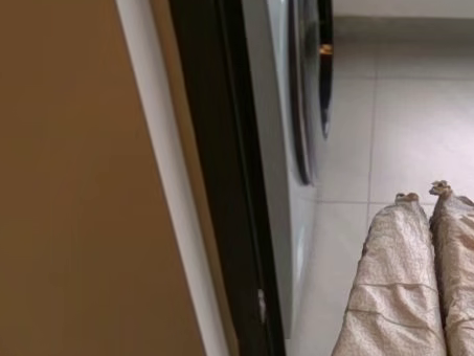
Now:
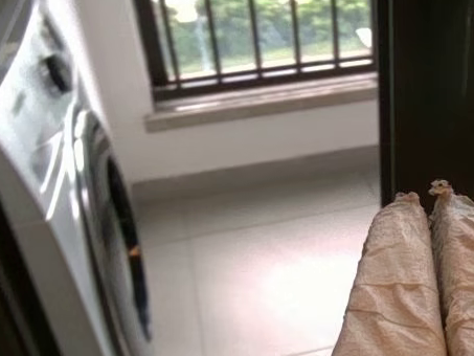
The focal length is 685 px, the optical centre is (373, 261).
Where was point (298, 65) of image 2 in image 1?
out of view
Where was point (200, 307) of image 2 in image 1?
[374, 142]
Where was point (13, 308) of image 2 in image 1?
out of view
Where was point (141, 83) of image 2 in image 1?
out of view
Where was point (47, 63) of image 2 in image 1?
out of view
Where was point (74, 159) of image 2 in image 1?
out of view
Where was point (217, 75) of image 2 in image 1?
out of view
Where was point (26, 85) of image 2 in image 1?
out of view
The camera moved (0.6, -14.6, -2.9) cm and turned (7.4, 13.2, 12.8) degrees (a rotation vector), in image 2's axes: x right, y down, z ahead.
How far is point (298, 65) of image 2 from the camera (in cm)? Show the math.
Same point in image 1: out of view, so can't triangulate
Depth by eye: about 218.4 cm
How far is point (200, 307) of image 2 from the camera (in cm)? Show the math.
Same point in image 1: (374, 142)
Lens distortion: small
Corrected for the turn = (374, 142) rotated by (-7.4, -13.2, -12.8) degrees = (198, 250)
Parallax in y = 250 - 307 = -57 px
Pixels from centre = 250 - 261 = -11 px
Depth = (focal length * move down - pixels from centre * move ahead) / parallax = (685 * (-14.6) - (-11) * (-2.9)) / (-57) = (-10001 - 31.9) / (-57) = -10032.9 / (-57) = 176.0 cm
